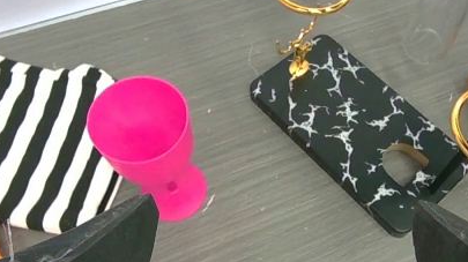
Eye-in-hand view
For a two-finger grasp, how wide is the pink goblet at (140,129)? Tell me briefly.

A grasp on the pink goblet at (140,129) requires a jaw opening of about 3.0 inches.

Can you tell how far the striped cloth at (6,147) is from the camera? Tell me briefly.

The distance between the lens and the striped cloth at (6,147) is 20.6 inches.

